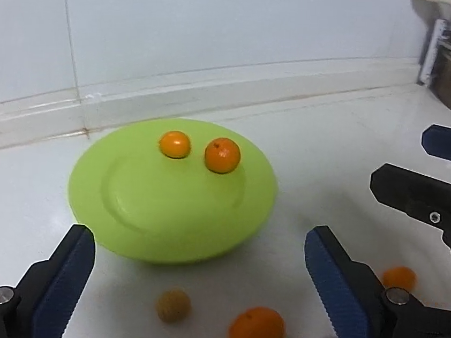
(1) Between the green plate seen at (150, 224) and the tan fruit seen at (173, 306), which is tinier in actual size?
A) the green plate B) the tan fruit
Solution: B
(2) Pick right or left: which way should the green plate seen at (150, 224) move to be centred horizontally in this photo?
A) left B) right
Solution: B
(3) In the image, to move the tan fruit seen at (173, 306) to the green plate seen at (150, 224), is the direction down or up?
A) up B) down
Solution: A
